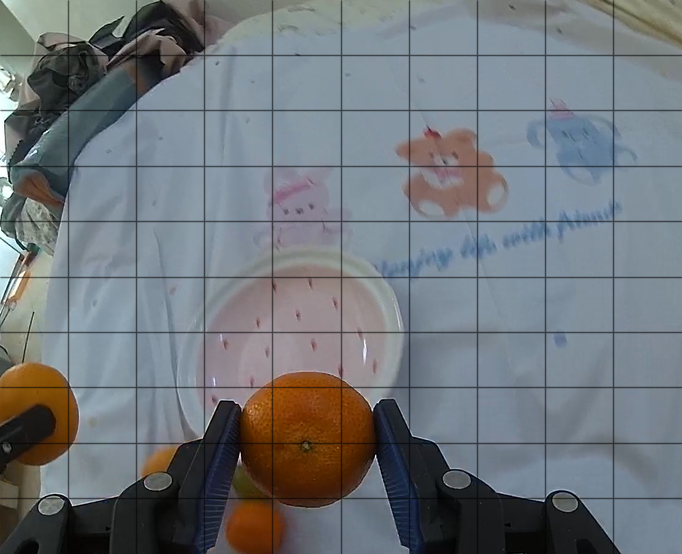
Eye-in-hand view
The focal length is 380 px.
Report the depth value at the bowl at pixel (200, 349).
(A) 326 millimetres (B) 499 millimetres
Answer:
(A)
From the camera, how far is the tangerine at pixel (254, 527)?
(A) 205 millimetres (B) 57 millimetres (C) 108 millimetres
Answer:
(A)
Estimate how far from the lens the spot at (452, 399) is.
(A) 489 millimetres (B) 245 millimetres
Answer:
(B)
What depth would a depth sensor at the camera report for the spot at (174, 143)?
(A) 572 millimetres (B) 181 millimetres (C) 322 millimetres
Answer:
(A)
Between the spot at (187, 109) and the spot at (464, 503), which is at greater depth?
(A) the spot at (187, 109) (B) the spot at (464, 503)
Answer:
(A)
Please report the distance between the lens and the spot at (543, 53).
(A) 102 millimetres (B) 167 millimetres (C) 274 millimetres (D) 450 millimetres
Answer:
(D)
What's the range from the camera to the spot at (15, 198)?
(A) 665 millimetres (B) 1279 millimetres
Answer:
(A)
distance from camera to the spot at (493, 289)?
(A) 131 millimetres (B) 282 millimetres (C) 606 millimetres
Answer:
(B)
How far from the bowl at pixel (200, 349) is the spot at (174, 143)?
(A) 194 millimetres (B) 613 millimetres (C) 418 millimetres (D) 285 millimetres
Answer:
(C)
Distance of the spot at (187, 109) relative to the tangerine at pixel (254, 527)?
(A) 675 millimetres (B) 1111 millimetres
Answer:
(A)
